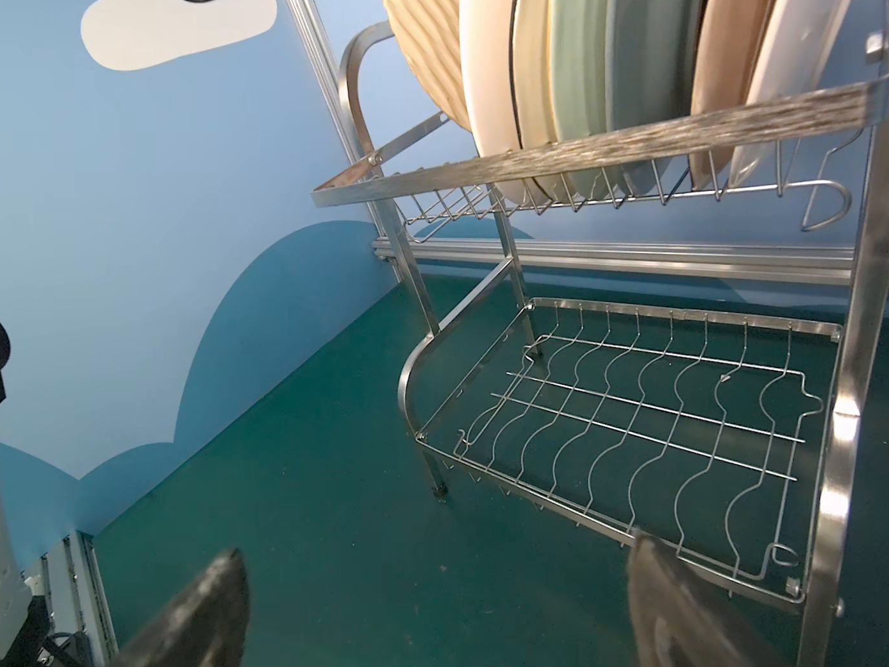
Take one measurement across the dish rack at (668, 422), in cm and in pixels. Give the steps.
Real size ≈ 32.5 cm
Edge pixels: (314, 199), (881, 322)
Size in pixels = sqrt((881 - 314)^2 + (322 - 199)^2) = 580 px
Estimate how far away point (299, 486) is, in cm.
56.9
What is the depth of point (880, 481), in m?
0.339
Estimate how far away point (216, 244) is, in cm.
74.5
